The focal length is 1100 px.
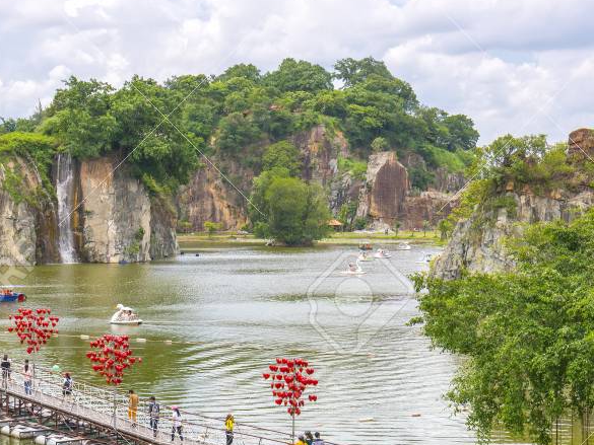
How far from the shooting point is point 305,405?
44616mm

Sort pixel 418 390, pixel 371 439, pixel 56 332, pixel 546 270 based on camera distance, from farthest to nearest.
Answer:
1. pixel 56 332
2. pixel 418 390
3. pixel 371 439
4. pixel 546 270

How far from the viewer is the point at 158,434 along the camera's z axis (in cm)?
3657

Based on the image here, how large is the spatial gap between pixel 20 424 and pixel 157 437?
7.74m

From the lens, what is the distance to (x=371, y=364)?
5630 centimetres

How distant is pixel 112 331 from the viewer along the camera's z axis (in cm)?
6836

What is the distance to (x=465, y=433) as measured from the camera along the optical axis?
40.6 metres

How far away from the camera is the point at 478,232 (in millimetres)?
78891

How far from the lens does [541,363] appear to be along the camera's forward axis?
28620mm

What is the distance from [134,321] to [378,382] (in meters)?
25.5

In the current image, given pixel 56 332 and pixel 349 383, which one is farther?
pixel 56 332

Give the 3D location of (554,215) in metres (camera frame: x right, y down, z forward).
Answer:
(16.66, -0.41, 74.26)

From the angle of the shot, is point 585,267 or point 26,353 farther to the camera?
point 26,353

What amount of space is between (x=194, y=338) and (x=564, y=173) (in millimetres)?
27273

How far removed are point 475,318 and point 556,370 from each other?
6107mm

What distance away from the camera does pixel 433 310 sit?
128 feet

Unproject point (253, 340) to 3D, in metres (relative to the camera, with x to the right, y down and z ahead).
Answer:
(-2.57, 6.91, 64.35)

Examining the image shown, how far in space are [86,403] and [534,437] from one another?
54.1 ft

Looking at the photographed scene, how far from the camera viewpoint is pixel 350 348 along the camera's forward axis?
61.9m

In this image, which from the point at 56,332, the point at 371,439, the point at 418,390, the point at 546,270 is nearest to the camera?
the point at 546,270

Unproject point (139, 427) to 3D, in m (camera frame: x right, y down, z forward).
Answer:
(-5.42, 7.10, 37.48)

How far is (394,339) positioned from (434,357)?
7102 millimetres
